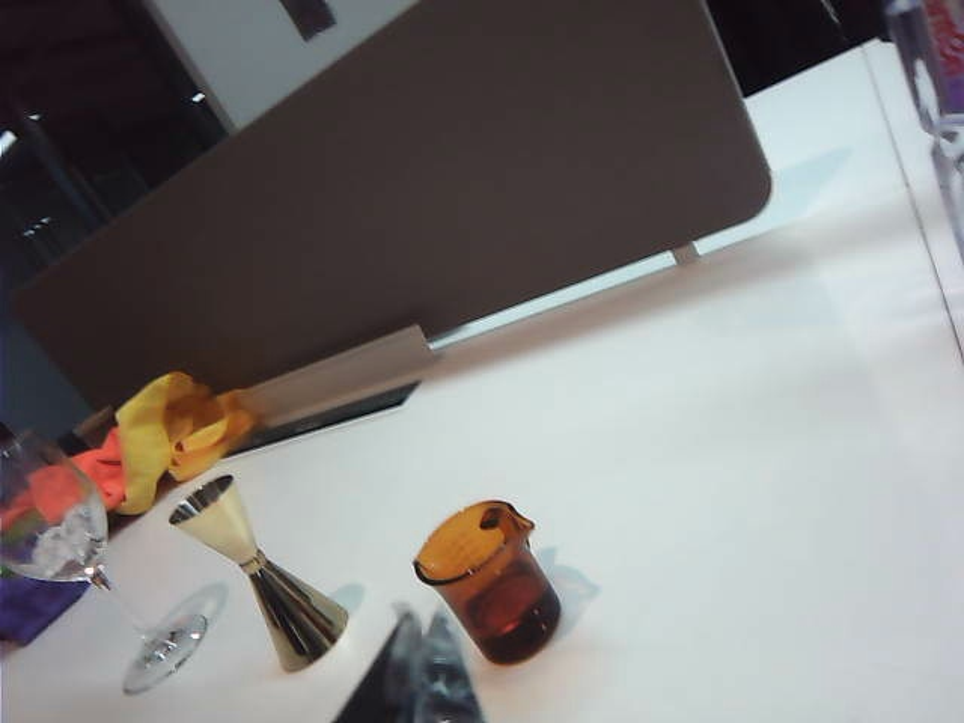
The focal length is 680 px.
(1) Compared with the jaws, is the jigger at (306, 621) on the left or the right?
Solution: Left.
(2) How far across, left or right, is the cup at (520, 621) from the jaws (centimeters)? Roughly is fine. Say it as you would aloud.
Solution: Two centimetres right.
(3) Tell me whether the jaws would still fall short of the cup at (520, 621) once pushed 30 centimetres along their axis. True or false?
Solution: False.
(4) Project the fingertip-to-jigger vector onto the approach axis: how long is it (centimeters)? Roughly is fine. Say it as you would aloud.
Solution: Twenty-two centimetres.
